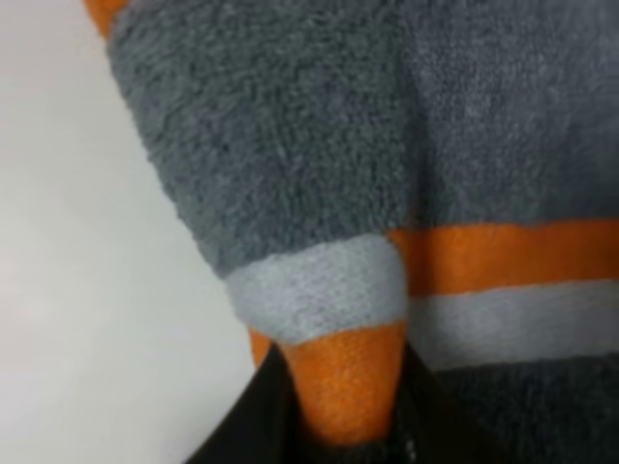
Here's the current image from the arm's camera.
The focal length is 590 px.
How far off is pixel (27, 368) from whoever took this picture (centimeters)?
approx. 16.9 cm
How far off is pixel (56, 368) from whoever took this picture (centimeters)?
approx. 16.9 cm
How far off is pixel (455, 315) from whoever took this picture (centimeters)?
approx. 14.0 cm
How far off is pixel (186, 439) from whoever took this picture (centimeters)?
approx. 16.9 cm
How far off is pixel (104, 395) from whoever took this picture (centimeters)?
approx. 16.9 cm
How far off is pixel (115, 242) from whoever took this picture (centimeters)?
approx. 16.9 cm
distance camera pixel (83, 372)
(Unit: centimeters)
approx. 16.9 cm
